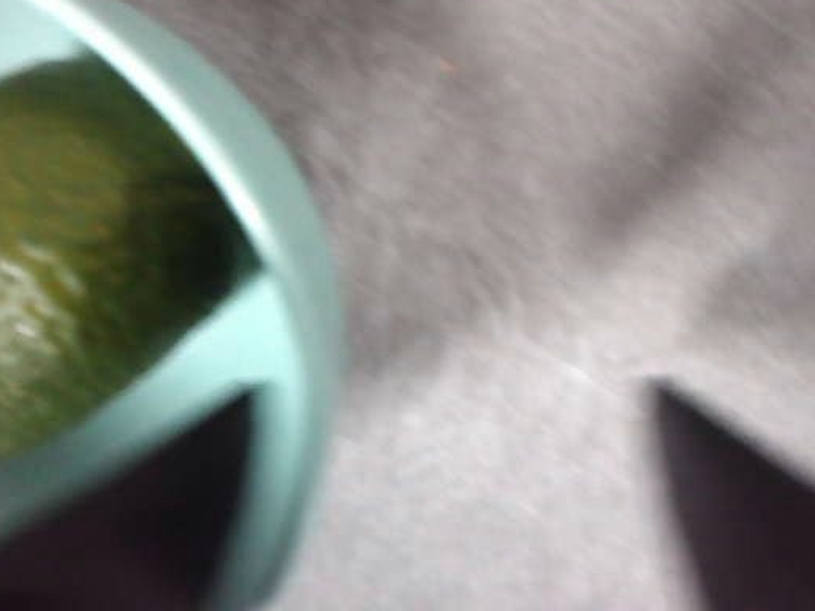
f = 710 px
Distance and direction, both horizontal and vertical, from the gripper's aim to the teal bowl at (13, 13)?
Answer: 2.8 inches left, 2.5 inches up
how should u move the fingers to reach the avocado (side, height, depth)
Answer: 1.9 inches left, 1.4 inches up, 0.6 inches back
How far back from the lens is the teal bowl?
Answer: 4.6 inches
